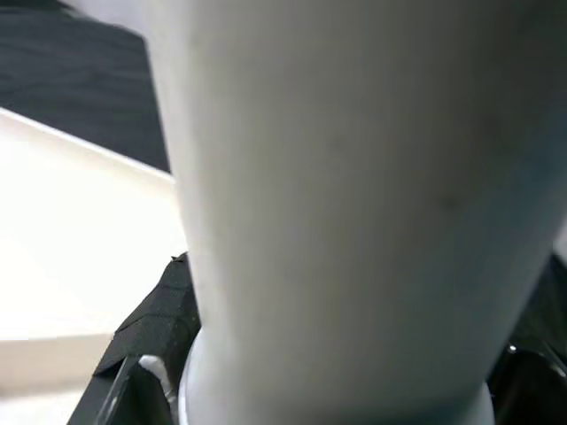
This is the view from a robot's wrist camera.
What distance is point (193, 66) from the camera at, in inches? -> 2.0
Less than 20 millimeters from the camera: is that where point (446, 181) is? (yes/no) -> no
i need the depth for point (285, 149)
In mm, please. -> 53
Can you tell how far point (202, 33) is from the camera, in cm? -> 5.7
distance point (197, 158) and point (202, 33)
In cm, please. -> 2.0
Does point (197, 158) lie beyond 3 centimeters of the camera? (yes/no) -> yes
